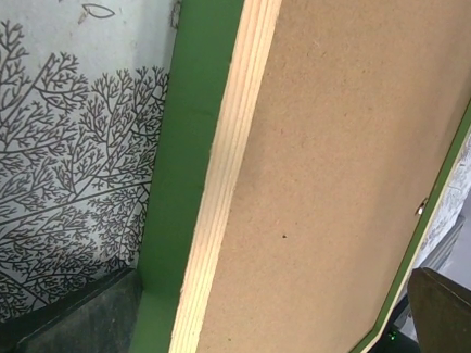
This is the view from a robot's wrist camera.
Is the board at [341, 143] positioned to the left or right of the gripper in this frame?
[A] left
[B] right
[B]
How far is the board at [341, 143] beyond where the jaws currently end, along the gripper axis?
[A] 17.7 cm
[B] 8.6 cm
[B]
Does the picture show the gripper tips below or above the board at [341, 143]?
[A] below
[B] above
[A]
